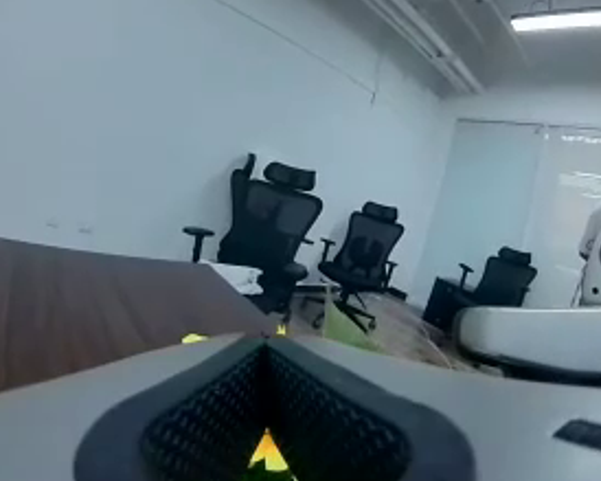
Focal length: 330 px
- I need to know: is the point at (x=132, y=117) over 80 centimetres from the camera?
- Yes.
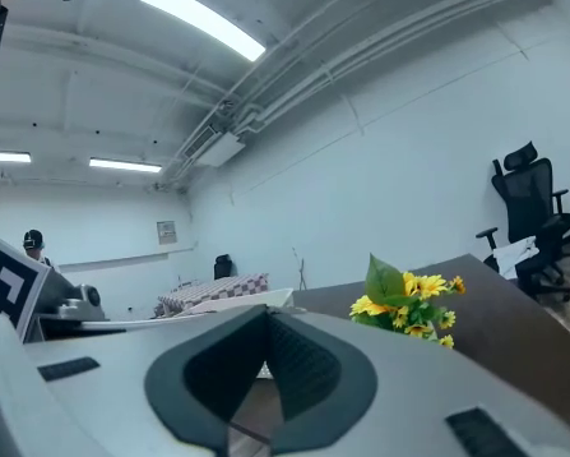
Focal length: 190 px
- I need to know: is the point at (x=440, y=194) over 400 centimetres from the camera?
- No.
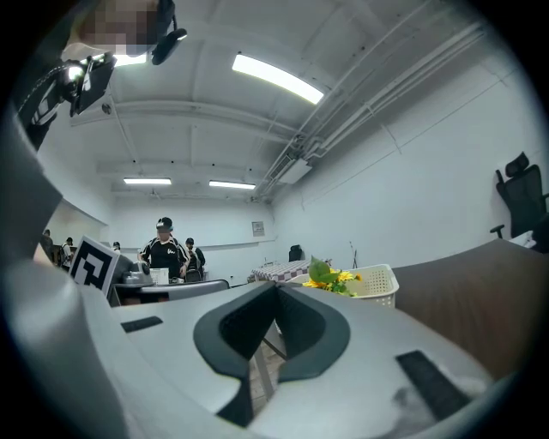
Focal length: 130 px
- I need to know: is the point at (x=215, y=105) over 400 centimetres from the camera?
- No.
